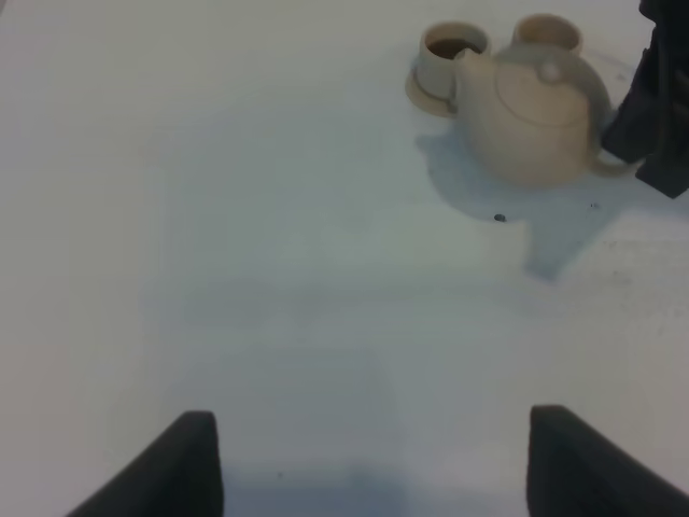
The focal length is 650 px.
**What depth does the camera see the surface at 641,282 at?**
35.6 cm

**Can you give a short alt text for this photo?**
A tan teapot and two matching cups sit on a pale table, with black gripper parts at the edges of the view.

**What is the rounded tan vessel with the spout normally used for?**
It is normally used for brewing and pouring tea.

**Checking: how far is the brown teapot at 533,113 from my camera right now?**
32.6 cm

**From where the camera stands, is the surface at 224,183 or the surface at 458,375 closer?**
The surface at 458,375

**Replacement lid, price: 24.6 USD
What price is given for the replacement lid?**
24.6 USD

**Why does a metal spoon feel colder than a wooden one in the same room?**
Metal conducts heat away from your hand faster than wood does.

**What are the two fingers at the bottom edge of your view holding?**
Nothing, they are empty.

